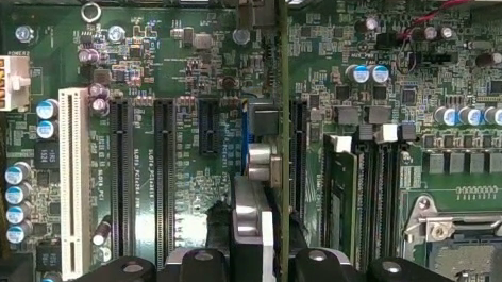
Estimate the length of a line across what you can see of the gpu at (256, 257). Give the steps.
Physical span ≈ 1.2 cm
Opposite edges: (230, 259), (273, 257)
Apparent span = √((273 - 230)² + (259 - 257)²) = 43 px
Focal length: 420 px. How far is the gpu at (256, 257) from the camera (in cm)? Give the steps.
Distance = focal length · physical span / apparent span = 420 · 1.2 / 43 = 11.7 cm
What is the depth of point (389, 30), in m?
0.202
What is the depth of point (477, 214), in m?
0.208
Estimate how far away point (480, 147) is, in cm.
20.9
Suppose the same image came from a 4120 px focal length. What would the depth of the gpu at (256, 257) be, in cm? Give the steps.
Distance = focal length · physical span / apparent span = 4120 · 1.2 / 43 = 115.0 cm
